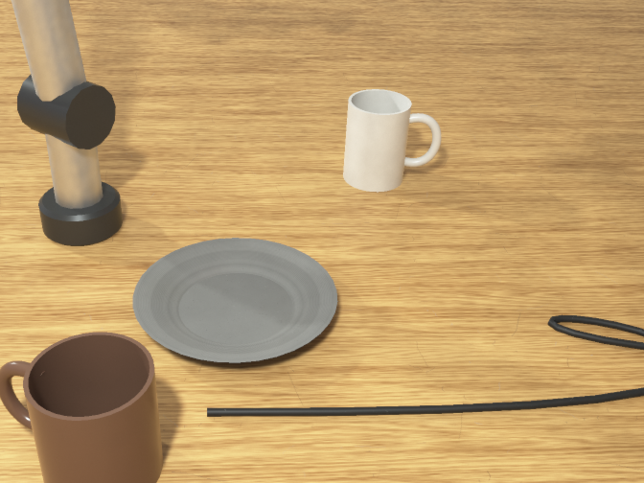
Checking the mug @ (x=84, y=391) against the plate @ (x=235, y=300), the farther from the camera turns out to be the plate.
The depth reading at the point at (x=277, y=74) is 1.149 m.
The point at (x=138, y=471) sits 0.508 m from the camera.
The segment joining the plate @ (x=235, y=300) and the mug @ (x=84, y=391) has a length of 0.181 m.
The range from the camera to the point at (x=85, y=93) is 0.691 m.
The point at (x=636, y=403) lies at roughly 0.622 m from the camera.
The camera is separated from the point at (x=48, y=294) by 0.698 m.
